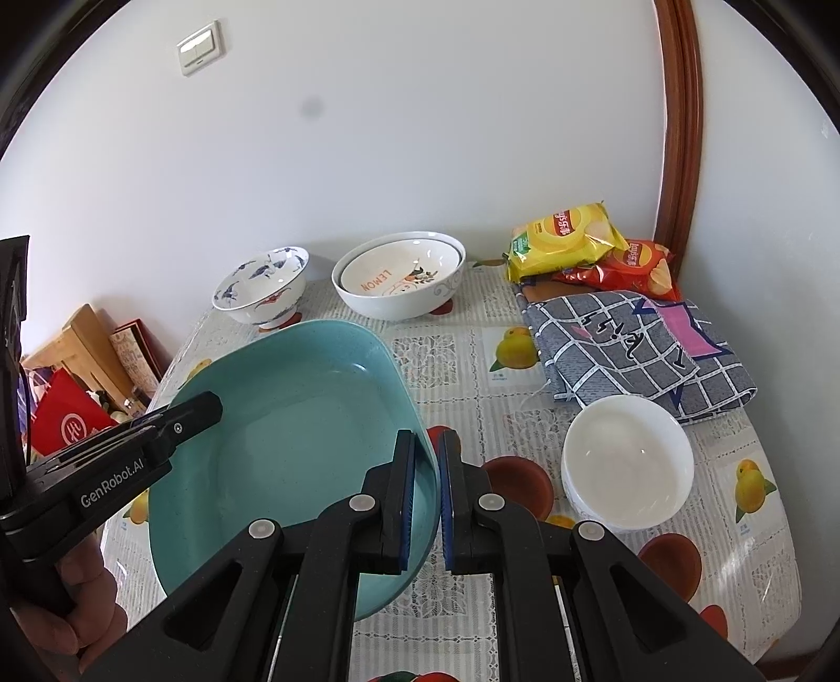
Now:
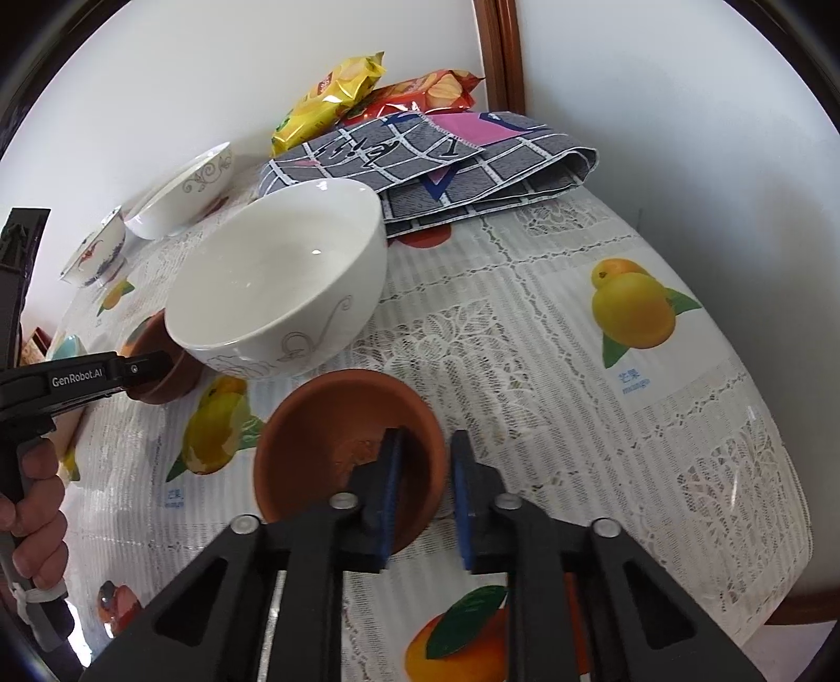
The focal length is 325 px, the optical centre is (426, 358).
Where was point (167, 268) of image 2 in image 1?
[412, 369]
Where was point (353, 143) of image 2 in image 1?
[614, 325]
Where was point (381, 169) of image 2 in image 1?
[642, 367]
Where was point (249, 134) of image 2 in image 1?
[461, 226]
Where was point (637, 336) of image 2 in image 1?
[749, 506]
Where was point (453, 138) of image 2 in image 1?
[679, 347]
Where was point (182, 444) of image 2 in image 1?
hidden
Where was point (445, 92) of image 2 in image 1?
[662, 279]
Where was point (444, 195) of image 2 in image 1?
[680, 406]
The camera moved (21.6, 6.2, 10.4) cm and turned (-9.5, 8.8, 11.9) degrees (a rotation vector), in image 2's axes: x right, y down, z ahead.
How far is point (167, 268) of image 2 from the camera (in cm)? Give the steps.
In image 1: (412, 369)
Lens distortion: too large to triangulate
Depth by eye ~ 27.0 cm
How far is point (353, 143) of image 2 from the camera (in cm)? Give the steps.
In image 1: (614, 325)
Lens distortion: too large to triangulate
Depth by eye ~ 24.4 cm
